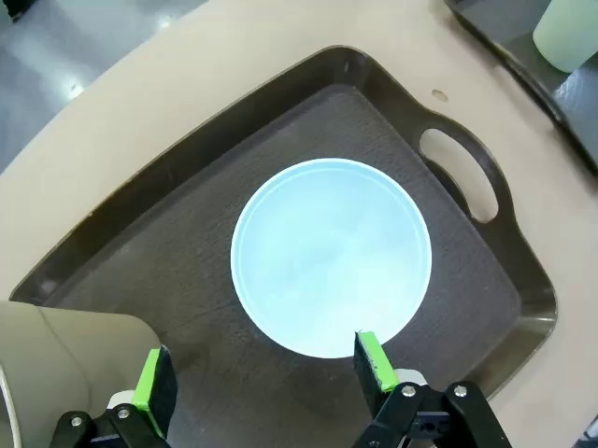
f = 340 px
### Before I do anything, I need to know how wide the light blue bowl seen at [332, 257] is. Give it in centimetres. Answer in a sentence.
The breadth of the light blue bowl seen at [332, 257] is about 11.3 centimetres.

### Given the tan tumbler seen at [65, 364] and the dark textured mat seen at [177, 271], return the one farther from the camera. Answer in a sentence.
Between the tan tumbler seen at [65, 364] and the dark textured mat seen at [177, 271], the greater distance from the camera belongs to the dark textured mat.

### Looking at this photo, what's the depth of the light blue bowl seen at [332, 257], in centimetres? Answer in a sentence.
The range from the camera to the light blue bowl seen at [332, 257] is 18.7 centimetres.

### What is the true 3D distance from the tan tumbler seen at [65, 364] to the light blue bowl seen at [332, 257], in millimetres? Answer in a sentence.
The actual distance between the tan tumbler seen at [65, 364] and the light blue bowl seen at [332, 257] is close to 146 millimetres.

